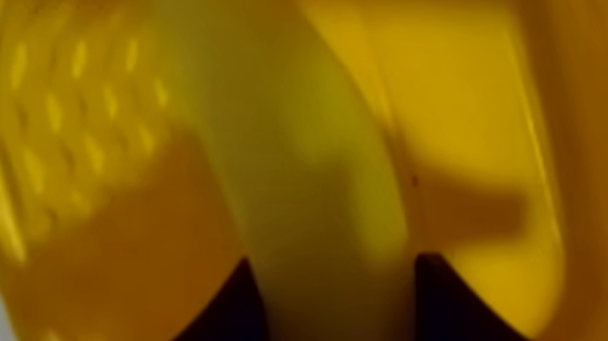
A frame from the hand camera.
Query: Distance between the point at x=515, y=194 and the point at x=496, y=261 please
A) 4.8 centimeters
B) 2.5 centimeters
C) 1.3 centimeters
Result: B) 2.5 centimeters
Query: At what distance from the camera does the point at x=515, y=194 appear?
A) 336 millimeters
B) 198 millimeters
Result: B) 198 millimeters
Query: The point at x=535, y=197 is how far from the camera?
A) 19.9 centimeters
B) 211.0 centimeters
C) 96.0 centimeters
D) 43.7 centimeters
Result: A) 19.9 centimeters
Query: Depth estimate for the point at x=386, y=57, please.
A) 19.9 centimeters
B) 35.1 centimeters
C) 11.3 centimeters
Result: A) 19.9 centimeters
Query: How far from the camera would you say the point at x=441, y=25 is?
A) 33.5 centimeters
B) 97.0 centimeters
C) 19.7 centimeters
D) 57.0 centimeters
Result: C) 19.7 centimeters
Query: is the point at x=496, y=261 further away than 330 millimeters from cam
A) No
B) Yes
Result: A) No
